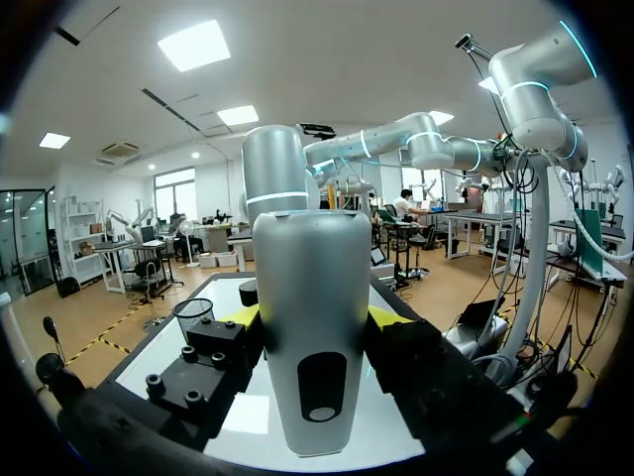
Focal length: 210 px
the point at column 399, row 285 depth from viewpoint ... 92.7in
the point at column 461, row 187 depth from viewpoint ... 109.9in
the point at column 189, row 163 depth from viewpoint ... 185.6in
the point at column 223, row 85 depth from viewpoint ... 76.5in
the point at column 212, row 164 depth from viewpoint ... 200.4in
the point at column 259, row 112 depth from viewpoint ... 116.7in
